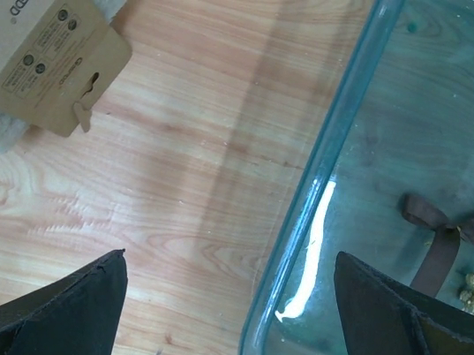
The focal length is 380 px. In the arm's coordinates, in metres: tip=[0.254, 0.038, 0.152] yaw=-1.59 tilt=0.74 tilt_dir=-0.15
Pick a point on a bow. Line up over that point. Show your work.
Bow: pixel (461, 232)
Spot straight below the gripper: (207, 207)
Gap right in the picture ≈ 0.204 m
Gap up in the picture ≈ -0.020 m
Picture right, in the arm's axes = (cos(yaw), sin(yaw)) = (cos(-1.59), sin(-1.59)) = (-0.019, -1.000)
Picture up, in the arm's axes = (-sin(yaw), cos(yaw)) = (1.000, -0.019)
Move = gap right * picture right + gap up * picture up = 0.204 * (-0.019, -1.000) + (-0.020) * (1.000, -0.019) = (-0.024, -0.204) m
Goal = tip + move = (0.254, 0.038) + (-0.024, -0.204) = (0.230, -0.166) m
Length of the move = sqrt((-0.024)^2 + (-0.204)^2) = 0.205 m
Lined up before moving (within 0.02 m)? 0.205 >= 0.02, so no
